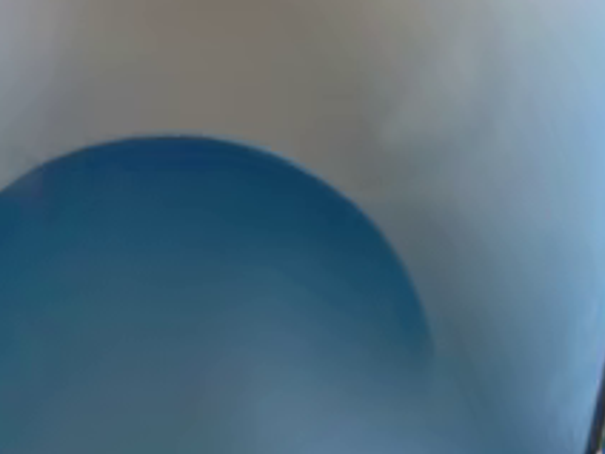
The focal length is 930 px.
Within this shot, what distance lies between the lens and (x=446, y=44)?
0.071m

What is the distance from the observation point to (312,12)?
2.74 inches

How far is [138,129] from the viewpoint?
0.230 ft

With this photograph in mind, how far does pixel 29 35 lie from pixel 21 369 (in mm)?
26

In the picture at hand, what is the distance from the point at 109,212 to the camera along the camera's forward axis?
0.071m

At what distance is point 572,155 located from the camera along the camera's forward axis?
0.075m

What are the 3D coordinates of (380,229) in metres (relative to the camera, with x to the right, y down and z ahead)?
(0.006, 0.000, 0.075)

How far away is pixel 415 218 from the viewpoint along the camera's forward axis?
0.075 metres

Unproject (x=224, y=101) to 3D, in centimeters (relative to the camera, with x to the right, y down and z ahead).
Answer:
(-0.6, -0.9, 7.0)

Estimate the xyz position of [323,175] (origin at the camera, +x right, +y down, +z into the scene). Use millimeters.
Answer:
(1, -4, 73)

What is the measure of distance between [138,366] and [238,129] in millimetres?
21

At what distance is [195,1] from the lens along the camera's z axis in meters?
0.068

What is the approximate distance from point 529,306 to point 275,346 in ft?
0.069

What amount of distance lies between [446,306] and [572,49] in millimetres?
21

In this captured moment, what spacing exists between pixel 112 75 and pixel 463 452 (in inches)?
1.70

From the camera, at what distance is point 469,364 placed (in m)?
0.079

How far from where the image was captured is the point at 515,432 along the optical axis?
8.1 centimetres
